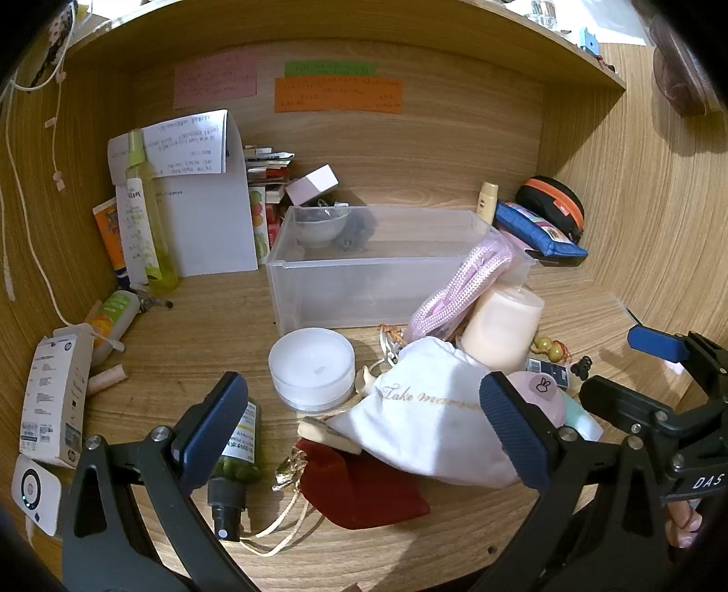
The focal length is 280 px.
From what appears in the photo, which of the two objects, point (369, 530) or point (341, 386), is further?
point (341, 386)

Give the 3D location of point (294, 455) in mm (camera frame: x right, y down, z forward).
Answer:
(-39, 91, 135)

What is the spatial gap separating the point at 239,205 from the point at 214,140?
0.322 feet

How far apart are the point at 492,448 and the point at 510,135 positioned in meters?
0.555

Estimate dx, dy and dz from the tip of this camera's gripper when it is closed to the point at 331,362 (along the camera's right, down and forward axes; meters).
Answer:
(-0.023, 0.013, 0.063)

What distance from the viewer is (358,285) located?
0.238 metres

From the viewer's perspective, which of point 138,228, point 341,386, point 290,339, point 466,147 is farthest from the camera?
point 466,147

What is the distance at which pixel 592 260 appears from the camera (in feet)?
1.234

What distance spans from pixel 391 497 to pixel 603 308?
40.0cm

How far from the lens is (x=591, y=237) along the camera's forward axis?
0.371 meters

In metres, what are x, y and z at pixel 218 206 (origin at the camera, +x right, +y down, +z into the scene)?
(-0.182, -0.110, 0.304)

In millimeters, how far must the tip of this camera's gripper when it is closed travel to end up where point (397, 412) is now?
38

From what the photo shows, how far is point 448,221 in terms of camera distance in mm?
376

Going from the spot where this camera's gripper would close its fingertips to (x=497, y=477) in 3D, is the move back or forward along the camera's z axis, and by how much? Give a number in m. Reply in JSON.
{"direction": "back", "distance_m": 0.023}

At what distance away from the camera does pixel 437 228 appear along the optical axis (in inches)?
14.98

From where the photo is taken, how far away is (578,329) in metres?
0.267

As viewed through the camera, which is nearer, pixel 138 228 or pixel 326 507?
pixel 326 507

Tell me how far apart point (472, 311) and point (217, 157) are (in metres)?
0.280

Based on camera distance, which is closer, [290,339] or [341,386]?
[341,386]

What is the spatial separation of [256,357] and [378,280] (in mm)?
127

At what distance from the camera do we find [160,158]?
0.234 m

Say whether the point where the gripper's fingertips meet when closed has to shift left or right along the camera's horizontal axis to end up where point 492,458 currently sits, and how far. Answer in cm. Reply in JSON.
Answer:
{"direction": "right", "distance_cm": 6.4}

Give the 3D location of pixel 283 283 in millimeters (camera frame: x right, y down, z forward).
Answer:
(-66, -9, 223)

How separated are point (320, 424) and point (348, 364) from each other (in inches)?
2.00

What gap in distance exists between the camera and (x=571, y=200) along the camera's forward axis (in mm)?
362

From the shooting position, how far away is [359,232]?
371 millimetres

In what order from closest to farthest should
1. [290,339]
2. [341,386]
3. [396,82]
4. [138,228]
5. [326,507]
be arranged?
[326,507]
[341,386]
[290,339]
[138,228]
[396,82]
